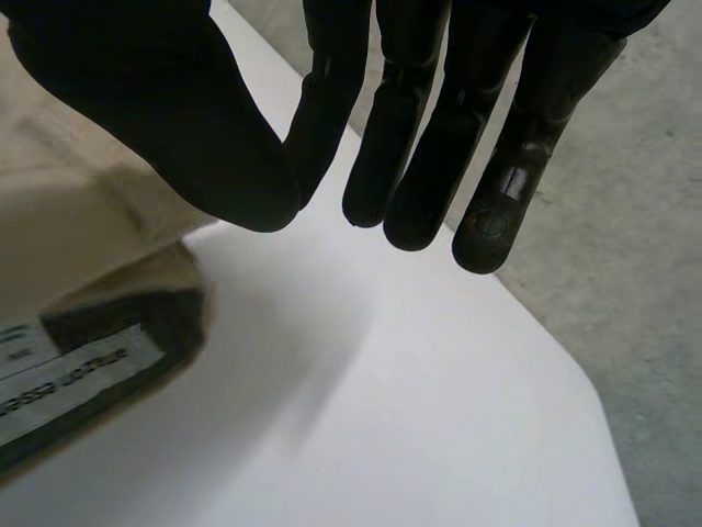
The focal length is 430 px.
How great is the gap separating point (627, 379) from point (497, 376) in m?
0.318

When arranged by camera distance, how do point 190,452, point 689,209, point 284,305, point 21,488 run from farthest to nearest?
point 689,209 → point 284,305 → point 190,452 → point 21,488

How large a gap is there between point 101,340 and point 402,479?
149 mm

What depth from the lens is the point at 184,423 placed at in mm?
155

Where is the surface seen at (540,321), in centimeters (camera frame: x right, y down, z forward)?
(25.8, 8.2, 57.6)

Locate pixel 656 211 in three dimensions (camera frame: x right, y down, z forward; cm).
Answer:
(35.5, -5.6, 49.1)

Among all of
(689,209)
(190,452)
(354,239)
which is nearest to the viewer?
(190,452)

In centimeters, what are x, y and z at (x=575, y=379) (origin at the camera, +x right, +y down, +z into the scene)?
(27.5, 14.4, 51.6)

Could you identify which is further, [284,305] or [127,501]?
[284,305]

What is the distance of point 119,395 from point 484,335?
1.084 feet

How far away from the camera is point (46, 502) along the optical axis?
0.381ft

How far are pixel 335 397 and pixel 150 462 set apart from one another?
3.66 inches

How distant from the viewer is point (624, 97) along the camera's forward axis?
0.468m

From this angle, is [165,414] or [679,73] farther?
[679,73]

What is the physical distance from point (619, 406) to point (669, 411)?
57 mm

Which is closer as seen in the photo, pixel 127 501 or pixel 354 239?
pixel 127 501

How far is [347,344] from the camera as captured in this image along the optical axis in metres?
0.247

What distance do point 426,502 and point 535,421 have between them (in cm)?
19.2

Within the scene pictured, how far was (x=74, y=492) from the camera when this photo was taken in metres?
0.122

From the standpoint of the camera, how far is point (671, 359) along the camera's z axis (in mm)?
535

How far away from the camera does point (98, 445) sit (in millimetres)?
133

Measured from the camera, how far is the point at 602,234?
0.518 metres

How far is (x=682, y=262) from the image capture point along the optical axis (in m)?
0.499
